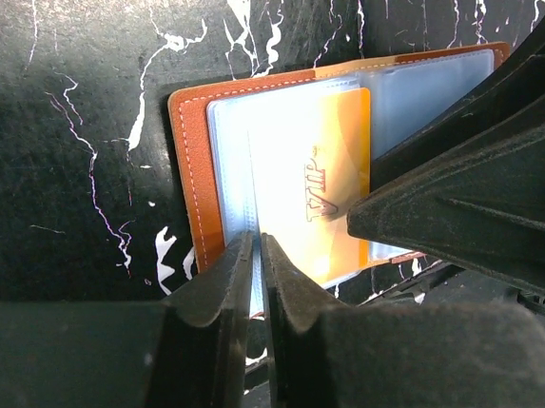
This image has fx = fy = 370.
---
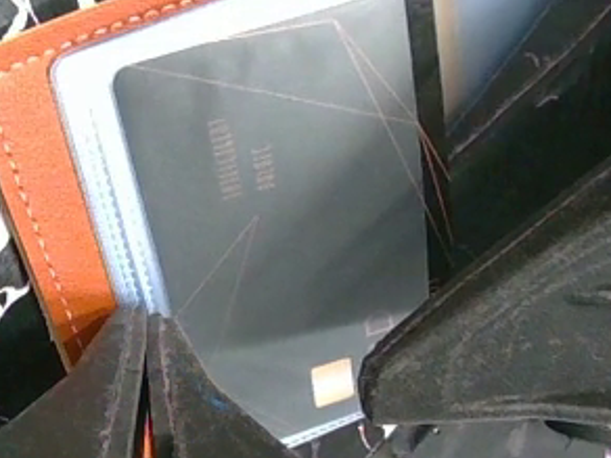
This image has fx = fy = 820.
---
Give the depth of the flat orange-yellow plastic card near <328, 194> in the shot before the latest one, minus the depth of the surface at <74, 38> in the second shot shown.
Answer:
3.5 centimeters.
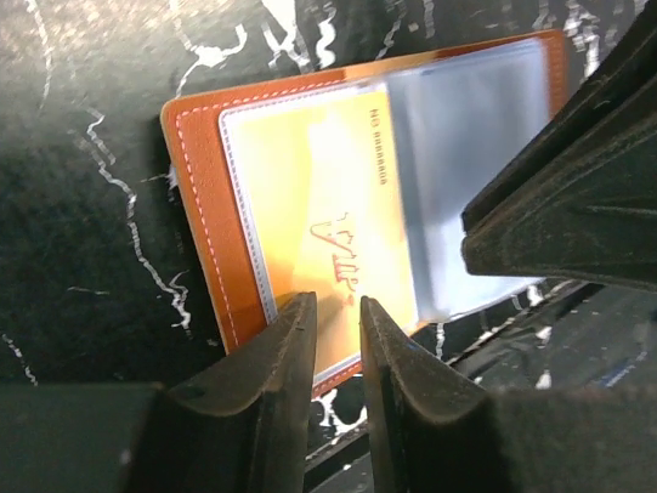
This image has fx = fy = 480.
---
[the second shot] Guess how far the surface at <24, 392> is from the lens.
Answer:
Approx. 13.5 centimeters.
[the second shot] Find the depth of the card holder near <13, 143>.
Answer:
Approx. 12.0 centimeters.
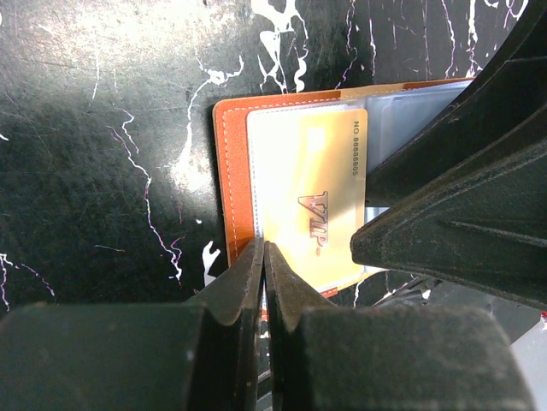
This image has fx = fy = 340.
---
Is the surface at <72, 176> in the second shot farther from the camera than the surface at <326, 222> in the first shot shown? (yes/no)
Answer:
No.
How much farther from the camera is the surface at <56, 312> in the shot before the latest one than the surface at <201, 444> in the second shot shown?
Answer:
5.0 centimeters.
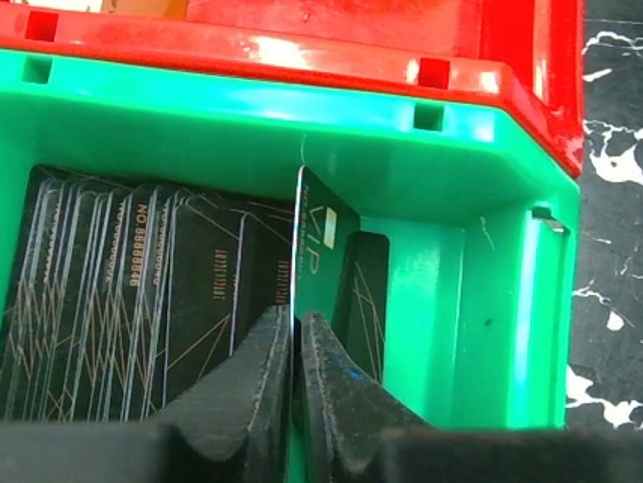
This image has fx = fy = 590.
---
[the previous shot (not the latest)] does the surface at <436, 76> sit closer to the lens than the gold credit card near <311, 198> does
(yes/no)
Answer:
No.
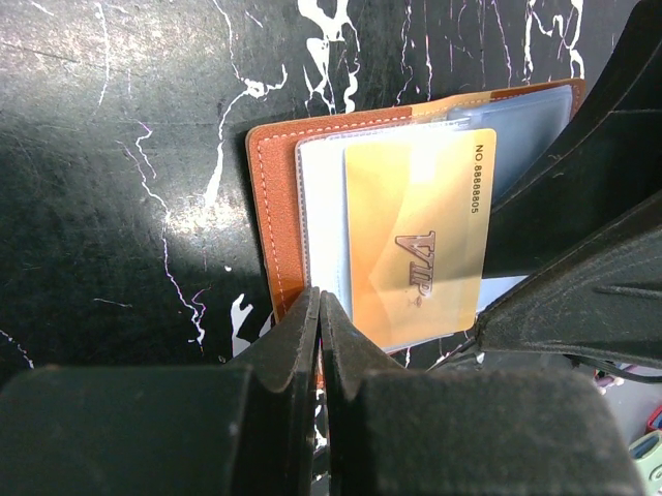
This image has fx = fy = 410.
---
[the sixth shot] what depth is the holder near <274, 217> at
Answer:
Approx. 13.3 centimeters.
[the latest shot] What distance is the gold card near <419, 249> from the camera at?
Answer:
Approx. 15.2 centimeters.
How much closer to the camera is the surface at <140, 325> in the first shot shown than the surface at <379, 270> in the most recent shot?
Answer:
11.9 centimeters.
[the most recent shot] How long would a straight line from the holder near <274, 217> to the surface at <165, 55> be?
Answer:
Approx. 5.5 centimeters.
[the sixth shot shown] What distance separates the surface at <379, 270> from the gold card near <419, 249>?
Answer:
Approx. 1.7 centimeters.
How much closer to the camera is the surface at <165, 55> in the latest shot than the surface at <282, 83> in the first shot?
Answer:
3.4 centimeters.
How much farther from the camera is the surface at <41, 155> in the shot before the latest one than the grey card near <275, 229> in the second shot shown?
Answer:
2.7 centimeters.
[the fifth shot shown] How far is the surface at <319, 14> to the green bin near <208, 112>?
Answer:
Approx. 10.5 centimeters.
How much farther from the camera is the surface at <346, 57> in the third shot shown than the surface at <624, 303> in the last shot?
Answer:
4.1 centimeters.
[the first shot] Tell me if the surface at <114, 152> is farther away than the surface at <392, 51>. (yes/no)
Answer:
No.
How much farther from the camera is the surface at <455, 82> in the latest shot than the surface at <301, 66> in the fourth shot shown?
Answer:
3.4 centimeters.
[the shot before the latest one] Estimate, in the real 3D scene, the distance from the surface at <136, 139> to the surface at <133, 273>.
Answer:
Approx. 5.2 centimeters.
